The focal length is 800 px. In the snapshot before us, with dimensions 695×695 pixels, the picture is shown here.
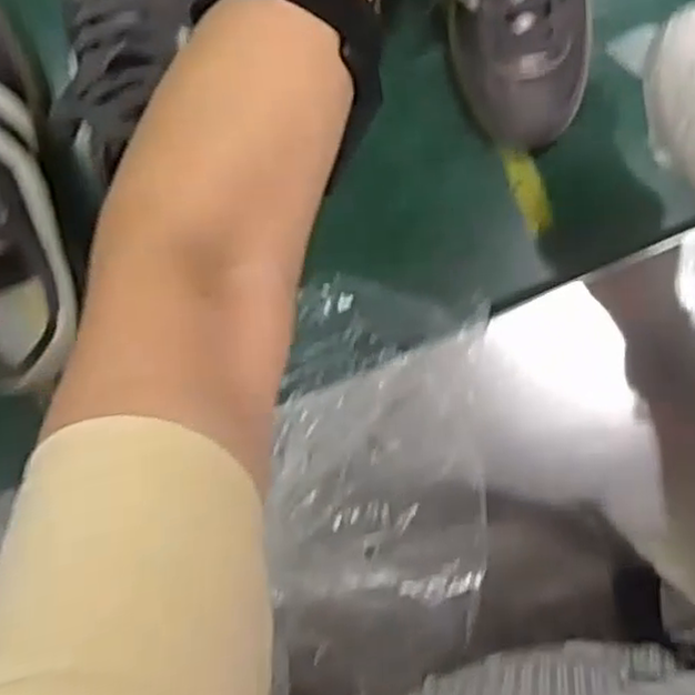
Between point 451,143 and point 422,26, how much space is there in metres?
0.08

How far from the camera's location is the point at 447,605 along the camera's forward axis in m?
0.56

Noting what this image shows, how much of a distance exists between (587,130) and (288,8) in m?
0.30

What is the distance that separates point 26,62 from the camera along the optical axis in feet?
1.69

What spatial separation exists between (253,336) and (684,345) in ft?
1.23

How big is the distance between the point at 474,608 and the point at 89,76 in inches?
16.30

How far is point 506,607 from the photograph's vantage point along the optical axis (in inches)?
22.49

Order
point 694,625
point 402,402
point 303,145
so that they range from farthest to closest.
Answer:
point 694,625 → point 402,402 → point 303,145

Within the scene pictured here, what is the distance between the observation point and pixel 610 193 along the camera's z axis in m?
0.54

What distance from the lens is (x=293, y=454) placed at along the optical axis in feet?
1.71

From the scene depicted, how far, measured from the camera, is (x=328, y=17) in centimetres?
30.4

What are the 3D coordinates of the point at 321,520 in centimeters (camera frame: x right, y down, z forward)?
(-1.4, 10.7, 52.4)

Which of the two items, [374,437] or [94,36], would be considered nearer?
[94,36]

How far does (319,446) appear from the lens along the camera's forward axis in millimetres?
521

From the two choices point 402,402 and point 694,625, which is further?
point 694,625

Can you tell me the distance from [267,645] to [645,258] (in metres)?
0.40

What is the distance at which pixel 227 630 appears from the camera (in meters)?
0.21

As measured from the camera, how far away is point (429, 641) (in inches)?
21.90

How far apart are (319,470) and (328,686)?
0.14 m

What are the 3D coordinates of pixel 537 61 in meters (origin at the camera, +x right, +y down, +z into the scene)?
(0.119, -0.179, 0.475)

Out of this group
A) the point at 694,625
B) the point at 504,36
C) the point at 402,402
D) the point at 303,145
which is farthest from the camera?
the point at 694,625

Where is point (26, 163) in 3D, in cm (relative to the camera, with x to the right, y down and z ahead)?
(-18.3, -10.8, 48.7)
